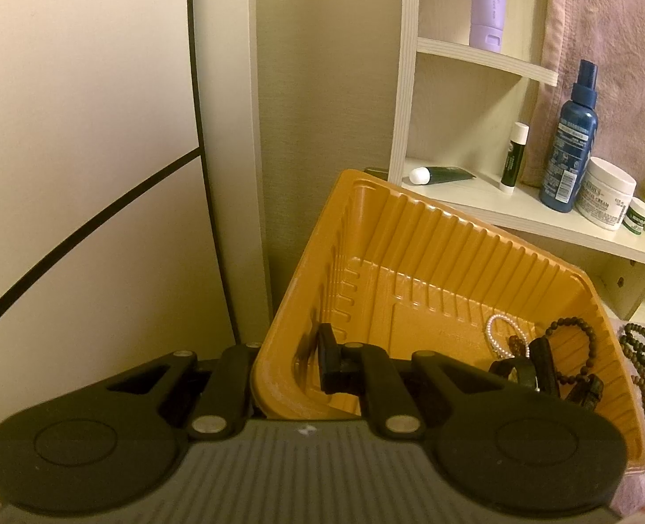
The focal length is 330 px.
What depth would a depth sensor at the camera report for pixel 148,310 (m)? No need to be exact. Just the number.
0.30
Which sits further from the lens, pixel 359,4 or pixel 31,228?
pixel 359,4
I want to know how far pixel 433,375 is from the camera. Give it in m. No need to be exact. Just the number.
0.08
